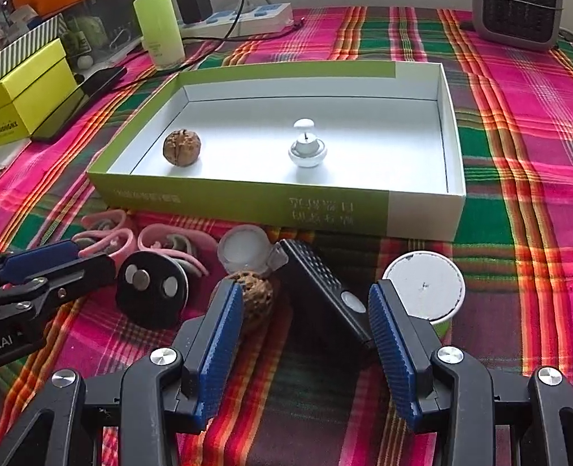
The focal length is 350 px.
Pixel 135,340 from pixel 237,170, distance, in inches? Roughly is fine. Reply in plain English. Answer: The distance from pixel 135,340 to pixel 237,170 is 5 in.
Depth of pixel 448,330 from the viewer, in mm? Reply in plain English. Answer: In this image, the depth of pixel 448,330 is roughly 143 mm.
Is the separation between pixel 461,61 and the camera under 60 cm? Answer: yes
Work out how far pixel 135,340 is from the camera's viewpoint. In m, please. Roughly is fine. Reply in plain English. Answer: Pixel 135,340 is at a depth of 0.17 m.
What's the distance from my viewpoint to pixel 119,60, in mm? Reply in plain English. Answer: The distance between the lens and pixel 119,60 is 519 mm.
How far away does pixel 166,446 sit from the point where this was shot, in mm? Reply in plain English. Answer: In this image, the depth of pixel 166,446 is roughly 56 mm.
